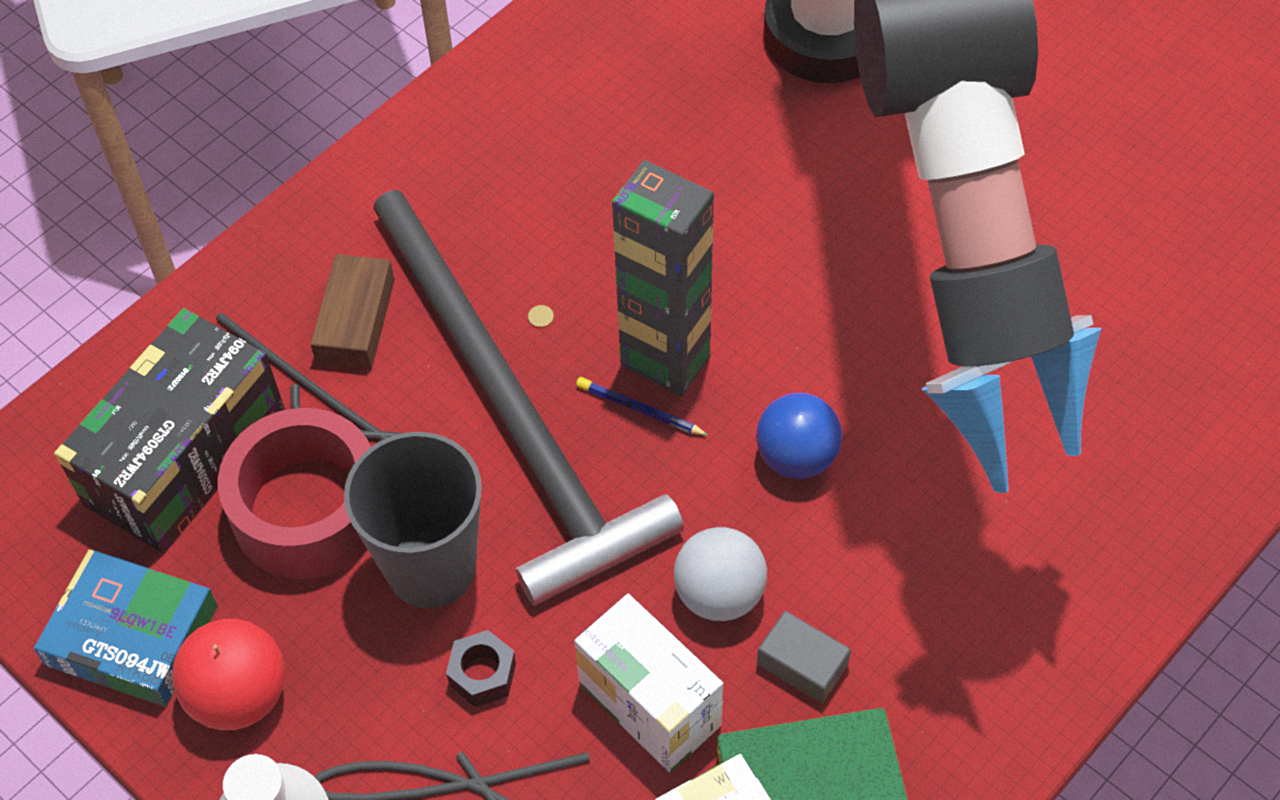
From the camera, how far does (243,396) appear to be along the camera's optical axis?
127.9cm

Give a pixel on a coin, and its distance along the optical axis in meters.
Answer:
(540, 316), 1.374 meters

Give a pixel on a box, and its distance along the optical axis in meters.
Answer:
(168, 429), 1.249 meters

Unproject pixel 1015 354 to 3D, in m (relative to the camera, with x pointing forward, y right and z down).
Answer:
(1.037, 0.200, -0.024)

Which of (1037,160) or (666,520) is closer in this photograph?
(666,520)

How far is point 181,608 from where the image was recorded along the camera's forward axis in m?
1.232

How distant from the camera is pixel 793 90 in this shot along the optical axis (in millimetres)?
1480

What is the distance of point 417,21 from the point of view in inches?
104.40

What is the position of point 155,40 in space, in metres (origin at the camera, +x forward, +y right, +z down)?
(2.037, -0.507, -0.376)

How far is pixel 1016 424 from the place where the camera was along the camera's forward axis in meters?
1.323

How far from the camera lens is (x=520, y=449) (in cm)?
130.1

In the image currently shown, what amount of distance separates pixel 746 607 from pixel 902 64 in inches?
14.90

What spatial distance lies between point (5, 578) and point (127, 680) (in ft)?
0.435

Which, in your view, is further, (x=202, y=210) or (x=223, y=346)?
(x=202, y=210)

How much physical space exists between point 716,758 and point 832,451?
0.215 m

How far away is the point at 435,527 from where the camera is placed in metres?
1.283

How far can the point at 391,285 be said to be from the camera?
138.6 centimetres

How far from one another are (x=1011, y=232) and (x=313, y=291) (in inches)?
21.99
